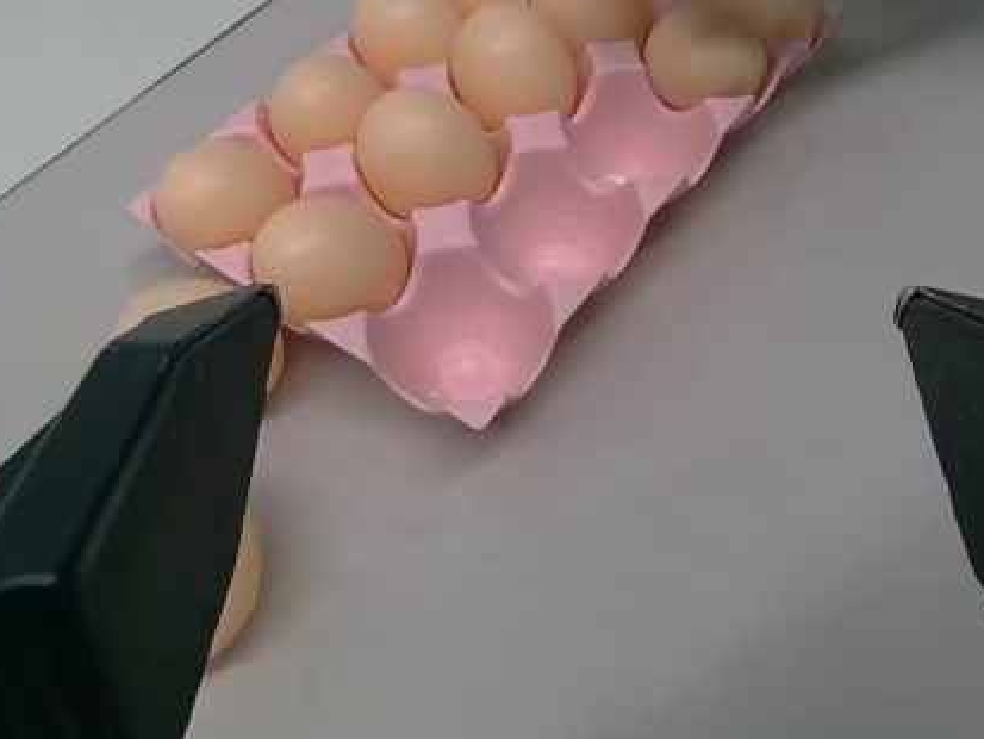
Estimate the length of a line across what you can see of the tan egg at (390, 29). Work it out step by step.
Actual size ≈ 3.8 cm
Edges: (352, 47), (454, 0)
Size in pixels = √((454 − 352)² + (47 − 0)²) = 112 px
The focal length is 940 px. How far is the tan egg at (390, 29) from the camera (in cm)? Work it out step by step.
Depth = focal length × actual size ÷ size in pixels = 940 × 3.8 ÷ 112 = 31.9 cm
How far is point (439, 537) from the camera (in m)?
0.237
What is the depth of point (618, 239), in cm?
27.2
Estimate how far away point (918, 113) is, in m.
0.336
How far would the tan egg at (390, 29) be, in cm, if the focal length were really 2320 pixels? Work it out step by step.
Depth = focal length × actual size ÷ size in pixels = 2320 × 3.8 ÷ 112 = 78.7 cm
